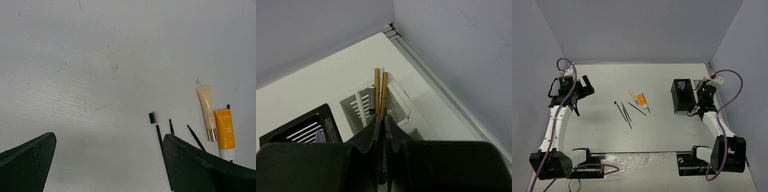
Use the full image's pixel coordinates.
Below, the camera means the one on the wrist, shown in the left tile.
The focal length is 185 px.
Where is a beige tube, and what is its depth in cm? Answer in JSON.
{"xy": [207, 112], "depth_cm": 40.7}
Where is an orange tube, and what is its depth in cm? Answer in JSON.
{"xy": [225, 133], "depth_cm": 40.9}
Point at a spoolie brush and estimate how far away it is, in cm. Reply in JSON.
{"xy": [154, 116], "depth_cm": 37.6}
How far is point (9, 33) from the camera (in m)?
0.305
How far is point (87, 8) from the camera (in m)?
0.342
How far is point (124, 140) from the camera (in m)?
0.359
